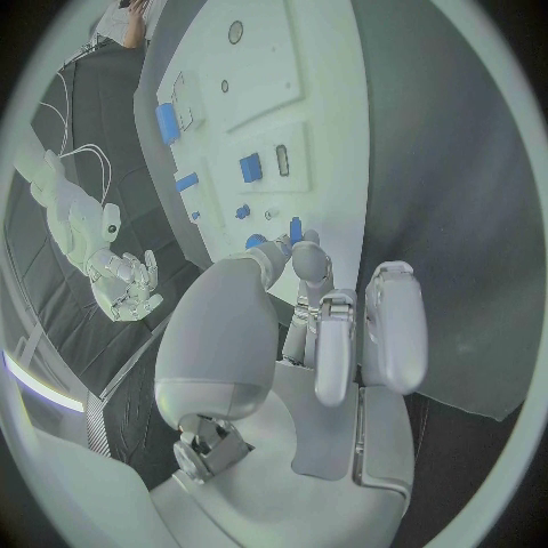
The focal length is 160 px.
Does the gap between the lens and the spot at (196, 172) exceed 100 millimeters? True or false?
True.
Does the gap between the lens and the spot at (249, 185) exceed 120 millimeters? True or false?
True.
Does the gap between the lens and the spot at (321, 209) exceed 60 millimeters? True or false?
True.
Does the gap between the lens and the spot at (145, 330) exceed 2100 millimeters? True or false?
False.
Does the gap between the lens and the spot at (212, 248) exceed 800 millimeters? True or false?
False.
Does the gap between the lens and the spot at (216, 201) exceed 340 millimeters? True or false?
False.
